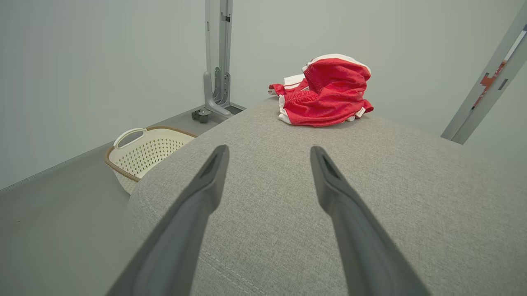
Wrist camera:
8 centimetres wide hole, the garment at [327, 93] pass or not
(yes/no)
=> no
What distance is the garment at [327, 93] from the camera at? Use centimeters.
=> approx. 37.7 centimetres
